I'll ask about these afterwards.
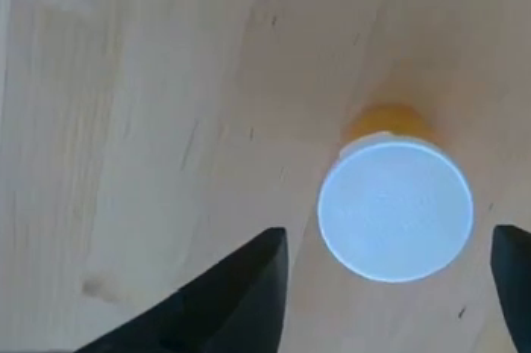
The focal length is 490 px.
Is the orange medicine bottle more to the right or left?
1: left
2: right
2: right
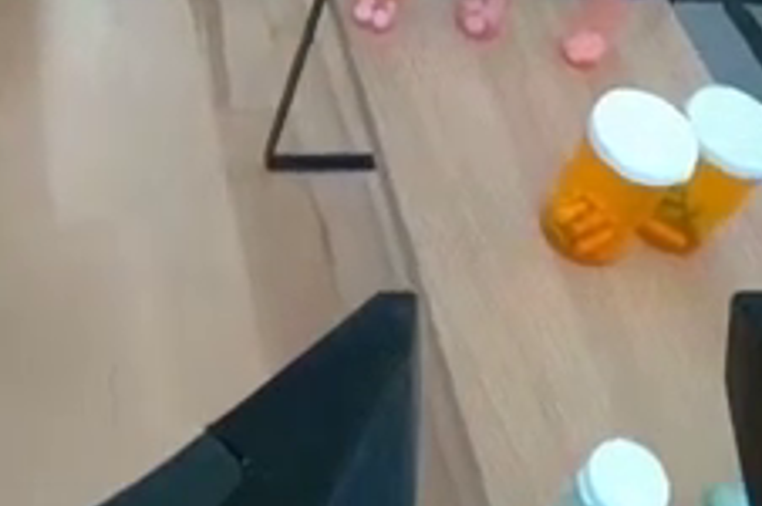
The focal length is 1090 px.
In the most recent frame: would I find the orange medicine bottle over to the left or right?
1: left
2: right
2: right
